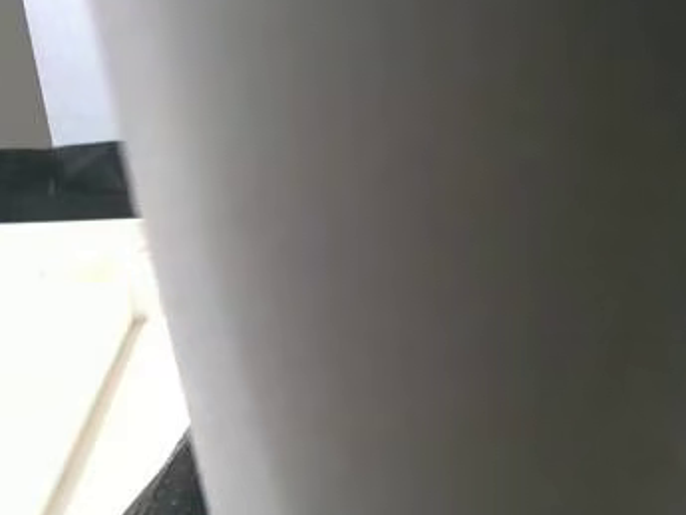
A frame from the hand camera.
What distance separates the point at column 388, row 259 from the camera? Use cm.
Maybe 4.9 cm.
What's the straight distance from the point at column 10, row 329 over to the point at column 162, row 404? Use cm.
Roughly 9.1 cm in a straight line.
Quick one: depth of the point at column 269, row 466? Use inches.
The camera is 2.4 in from the point at column 269, row 466.
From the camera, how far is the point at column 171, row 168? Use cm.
The point at column 171, row 168 sits about 5.7 cm away.
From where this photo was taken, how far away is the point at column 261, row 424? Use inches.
The depth is 2.4 in.
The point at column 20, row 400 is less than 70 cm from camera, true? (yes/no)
yes
